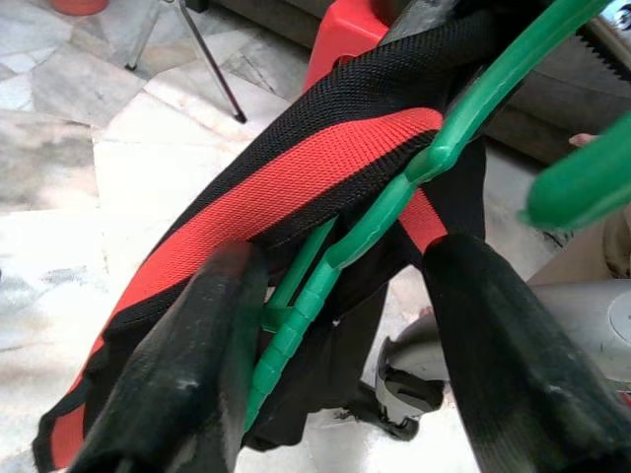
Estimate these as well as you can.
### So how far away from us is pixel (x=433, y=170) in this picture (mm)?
From where the picture was taken, pixel (x=433, y=170) is about 78 mm away.

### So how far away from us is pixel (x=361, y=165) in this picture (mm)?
From where the picture was taken, pixel (x=361, y=165) is about 90 mm away.

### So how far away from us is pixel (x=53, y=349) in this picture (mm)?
From where the picture was taken, pixel (x=53, y=349) is about 802 mm away.

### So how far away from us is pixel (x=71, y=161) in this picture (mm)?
From where the picture was taken, pixel (x=71, y=161) is about 1007 mm away.

